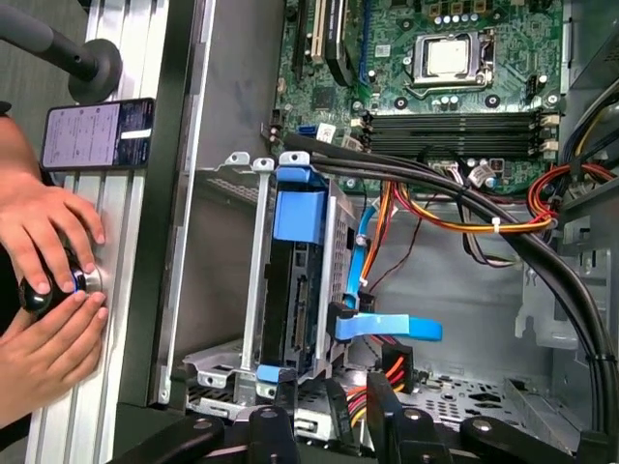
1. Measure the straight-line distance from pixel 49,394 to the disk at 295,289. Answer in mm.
351
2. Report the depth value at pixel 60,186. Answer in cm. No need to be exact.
47
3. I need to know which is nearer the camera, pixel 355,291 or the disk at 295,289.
disk at 295,289
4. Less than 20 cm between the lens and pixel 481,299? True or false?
false
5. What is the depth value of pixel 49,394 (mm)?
393
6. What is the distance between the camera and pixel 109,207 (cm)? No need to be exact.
44
